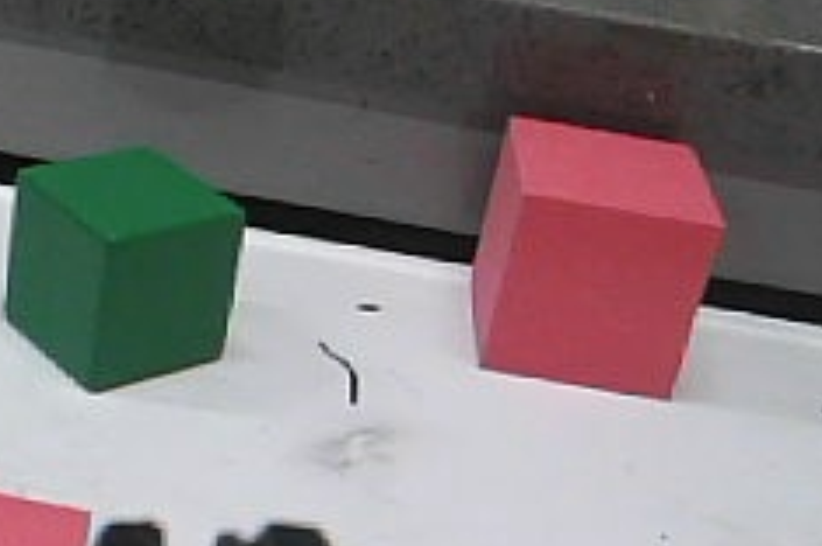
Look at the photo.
grip width for the green cube near (124, 239) ... 63 millimetres
